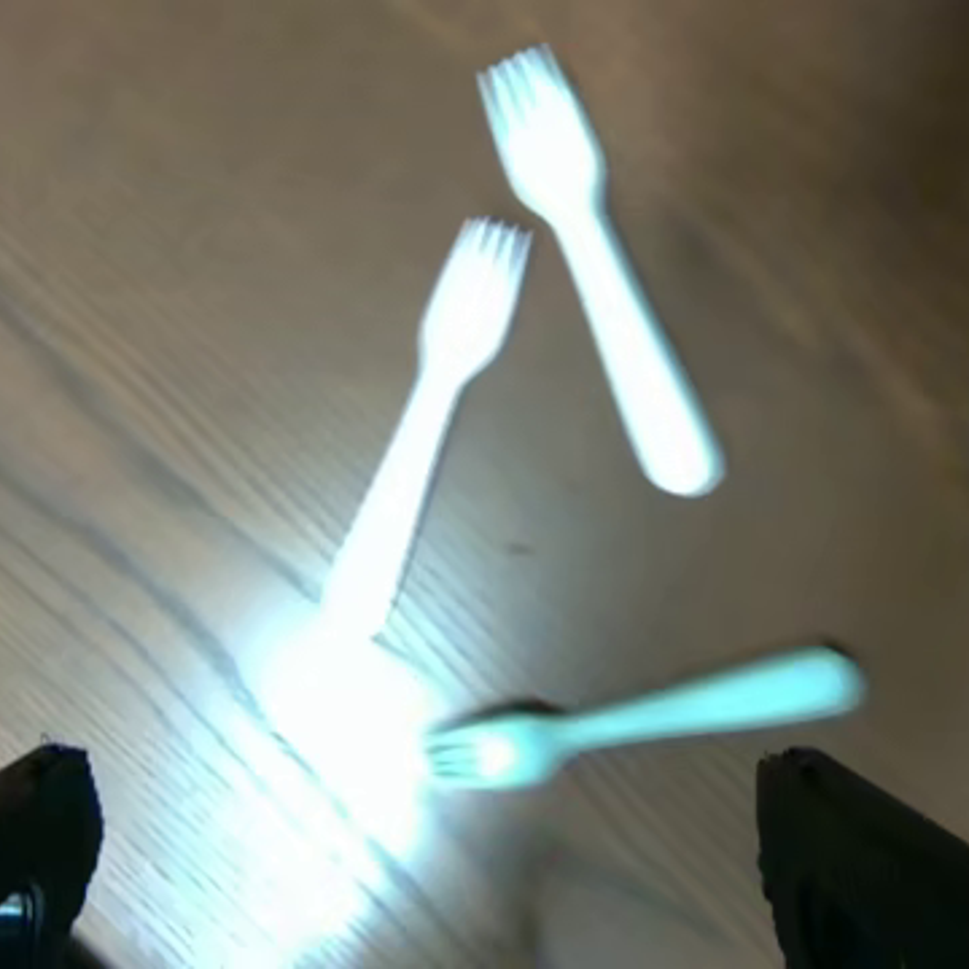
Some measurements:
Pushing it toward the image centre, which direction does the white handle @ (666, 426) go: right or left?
left
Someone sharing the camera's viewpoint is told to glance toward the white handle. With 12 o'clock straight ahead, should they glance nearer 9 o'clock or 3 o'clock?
3 o'clock
